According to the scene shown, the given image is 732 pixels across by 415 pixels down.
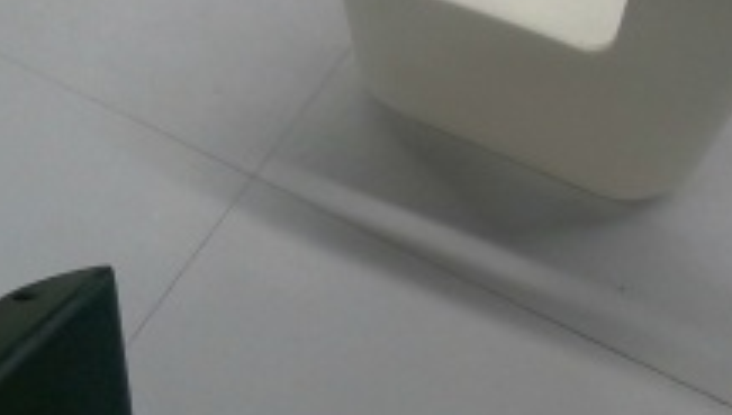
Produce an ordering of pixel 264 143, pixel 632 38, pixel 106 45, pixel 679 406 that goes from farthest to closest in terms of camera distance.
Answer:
pixel 106 45, pixel 264 143, pixel 679 406, pixel 632 38

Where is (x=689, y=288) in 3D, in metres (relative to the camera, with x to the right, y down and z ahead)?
(0.076, 0.019, 0.167)

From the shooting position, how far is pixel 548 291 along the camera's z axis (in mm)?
169

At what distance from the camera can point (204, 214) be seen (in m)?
0.19

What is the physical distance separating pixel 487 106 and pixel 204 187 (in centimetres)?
7.5

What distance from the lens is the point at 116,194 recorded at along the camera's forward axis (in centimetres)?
19.1

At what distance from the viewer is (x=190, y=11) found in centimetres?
22.1

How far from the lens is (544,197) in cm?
18.1

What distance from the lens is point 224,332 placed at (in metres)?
0.17

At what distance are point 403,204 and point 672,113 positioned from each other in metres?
0.07

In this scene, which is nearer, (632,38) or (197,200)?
(632,38)

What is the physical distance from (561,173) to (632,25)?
5.6cm

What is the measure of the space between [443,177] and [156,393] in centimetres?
8.5

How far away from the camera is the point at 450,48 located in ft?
0.51

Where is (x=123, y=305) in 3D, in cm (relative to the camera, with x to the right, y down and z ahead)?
(-5.7, 2.3, 17.6)

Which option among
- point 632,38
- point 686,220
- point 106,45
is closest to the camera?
point 632,38

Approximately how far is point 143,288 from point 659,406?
0.400 ft

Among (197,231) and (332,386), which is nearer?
(332,386)

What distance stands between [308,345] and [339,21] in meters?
0.10

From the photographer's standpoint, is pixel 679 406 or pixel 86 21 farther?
pixel 86 21

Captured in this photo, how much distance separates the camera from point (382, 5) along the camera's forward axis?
154 millimetres

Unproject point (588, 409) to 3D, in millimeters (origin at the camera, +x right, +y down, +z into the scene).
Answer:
(49, 44, 155)

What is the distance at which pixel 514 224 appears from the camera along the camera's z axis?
0.18 metres
